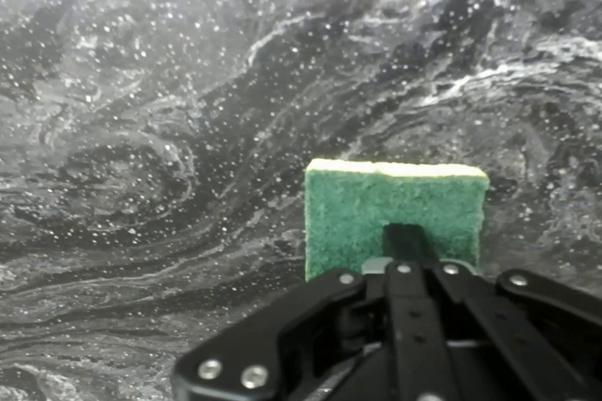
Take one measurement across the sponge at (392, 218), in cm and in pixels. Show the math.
Physical size ~ 7.2 cm
Edges: (304, 220), (484, 217)
Apparent size = sqrt((484 - 304)**2 + (220 - 217)**2) = 180 px
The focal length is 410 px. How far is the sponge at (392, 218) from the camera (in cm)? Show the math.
Distance from the camera = focal length * physical size / apparent size = 410 * 7.2 / 180 = 16.4 cm
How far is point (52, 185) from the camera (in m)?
0.190
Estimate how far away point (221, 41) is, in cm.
15.8
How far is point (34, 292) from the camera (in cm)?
21.7
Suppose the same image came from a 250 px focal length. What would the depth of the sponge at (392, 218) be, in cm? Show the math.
Distance from the camera = focal length * physical size / apparent size = 250 * 7.2 / 180 = 10.0 cm
